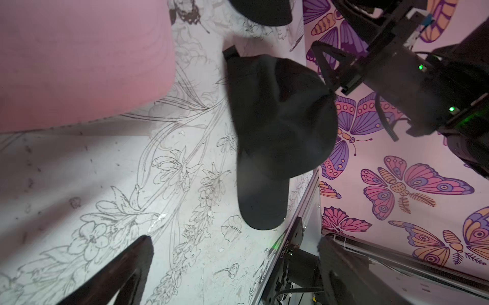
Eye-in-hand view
How far should I advance the hand so its fingertips are level with the dark fabric located at (270, 13)?
Answer:
21.6 centimeters
gripper has to go left to reach the dark fabric located at (270, 13)?
Answer:
Nope
What direction, left or right, puts the gripper in line with the plain black cap located at (281, 97)?
Answer:
Right
Tell me whether the hand should shift up or down, as the wrist camera sees it, to point at the dark fabric located at (270, 13).
Answer:
Up
